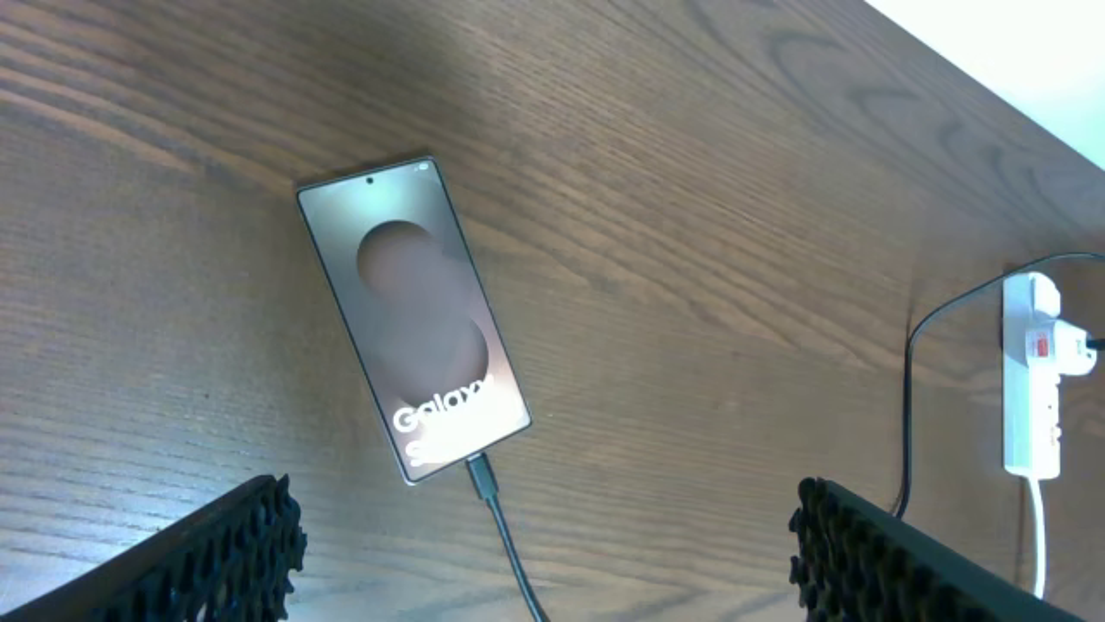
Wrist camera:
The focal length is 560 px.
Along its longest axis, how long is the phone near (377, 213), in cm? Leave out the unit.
16.2
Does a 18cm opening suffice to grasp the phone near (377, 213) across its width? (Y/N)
Y
